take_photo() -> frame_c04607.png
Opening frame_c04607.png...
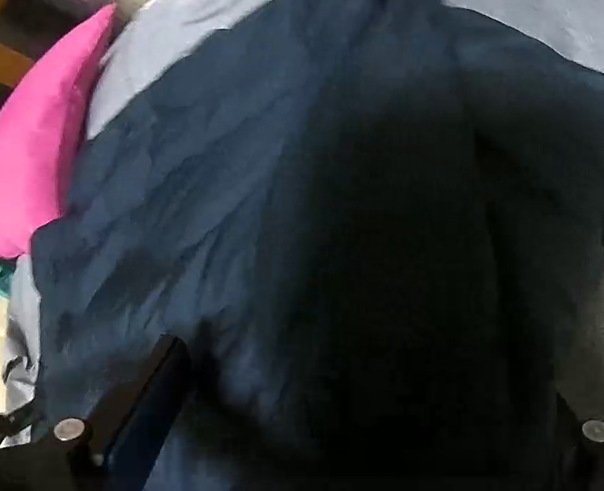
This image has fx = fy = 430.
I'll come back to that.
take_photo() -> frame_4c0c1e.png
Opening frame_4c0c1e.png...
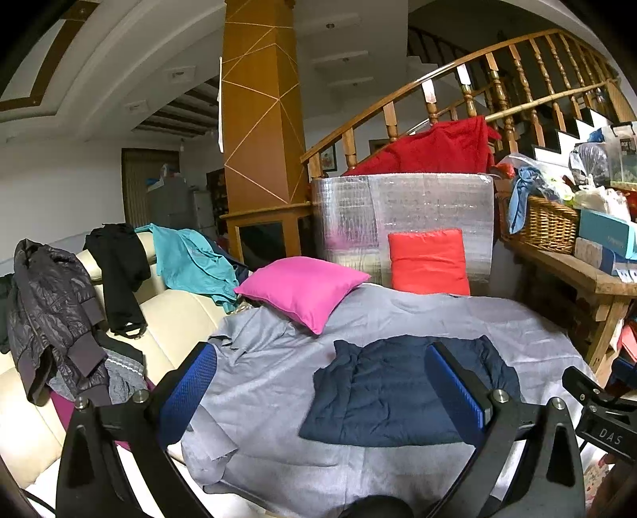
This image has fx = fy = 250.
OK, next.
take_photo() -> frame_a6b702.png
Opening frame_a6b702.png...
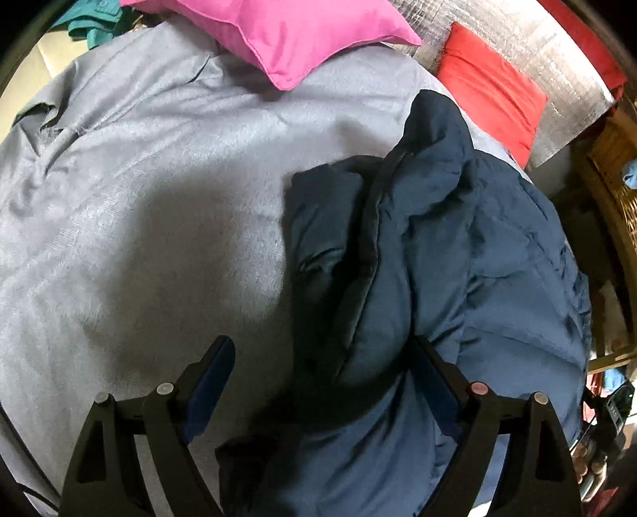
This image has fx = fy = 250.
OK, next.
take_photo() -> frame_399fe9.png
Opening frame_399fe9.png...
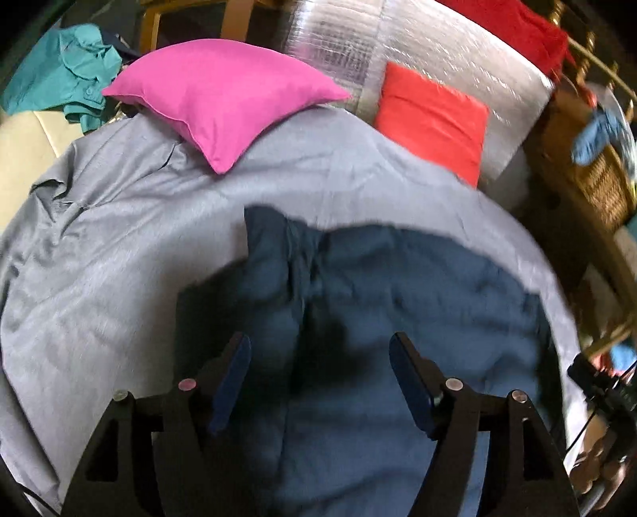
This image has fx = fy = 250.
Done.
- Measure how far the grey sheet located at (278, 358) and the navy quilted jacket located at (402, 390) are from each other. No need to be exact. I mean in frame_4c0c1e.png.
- about 40 cm
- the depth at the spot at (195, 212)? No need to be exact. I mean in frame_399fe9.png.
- about 28 cm
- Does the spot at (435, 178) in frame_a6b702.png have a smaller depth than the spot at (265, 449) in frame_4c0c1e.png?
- yes
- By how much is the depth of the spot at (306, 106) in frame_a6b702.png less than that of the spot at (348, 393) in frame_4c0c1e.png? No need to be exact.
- 25 cm
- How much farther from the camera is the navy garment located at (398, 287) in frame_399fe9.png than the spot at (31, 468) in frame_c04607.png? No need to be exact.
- 12 cm
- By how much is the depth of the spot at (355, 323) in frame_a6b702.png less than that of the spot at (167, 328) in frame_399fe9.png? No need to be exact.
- 9 cm
